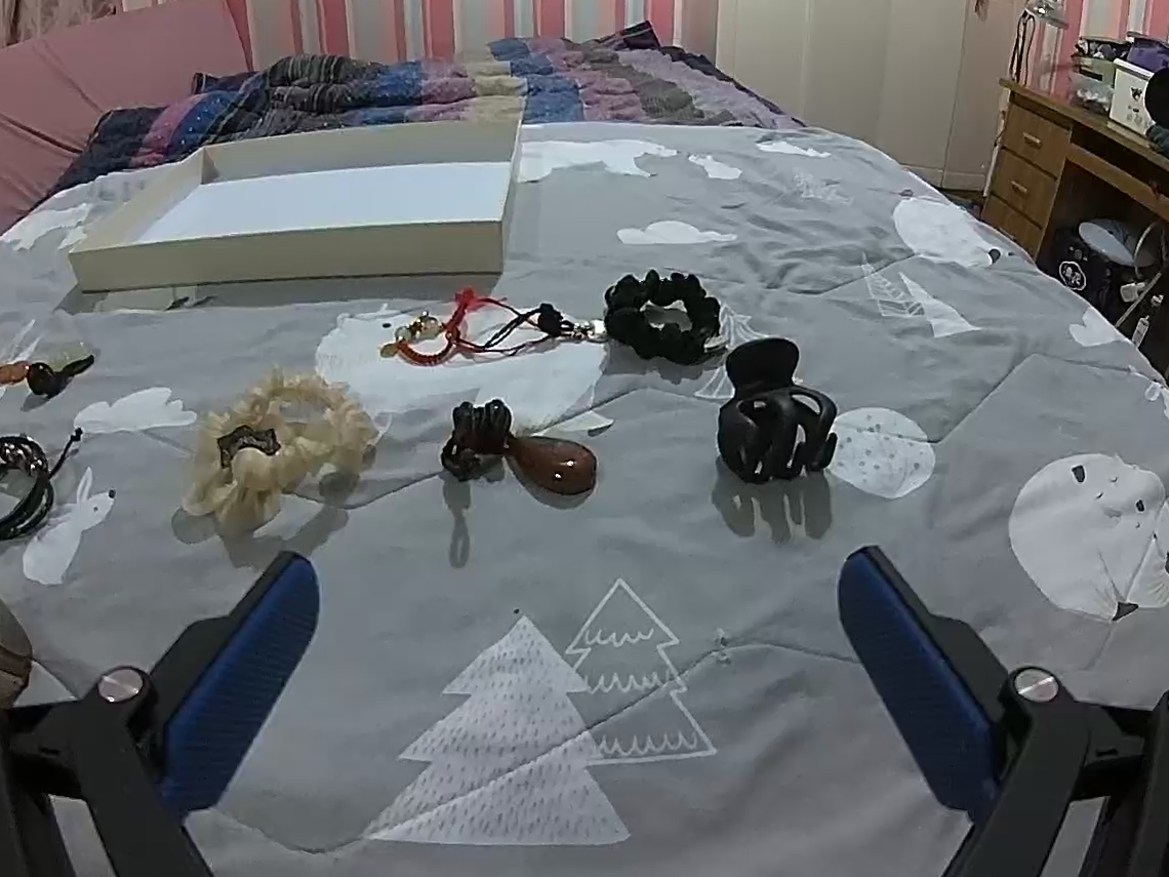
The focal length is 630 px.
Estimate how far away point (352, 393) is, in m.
0.284
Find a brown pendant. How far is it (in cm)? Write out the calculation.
Position in the image: (559, 464)
Edges: (512, 461), (596, 471)
Span in pixels = √((596 − 512)² + (471 − 461)²) = 85 px
Physical span ≈ 3.4 cm
Depth = focal length × physical span ÷ span in pixels = 630 × 3.4 ÷ 85 = 25.2 cm
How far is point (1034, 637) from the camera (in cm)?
17.1
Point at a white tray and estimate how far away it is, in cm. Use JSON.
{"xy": [394, 200], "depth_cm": 47.9}
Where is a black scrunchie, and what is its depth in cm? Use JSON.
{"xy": [678, 344], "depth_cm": 30.1}
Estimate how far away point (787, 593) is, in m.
0.199
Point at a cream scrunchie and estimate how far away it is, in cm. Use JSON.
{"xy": [245, 491], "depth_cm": 21.7}
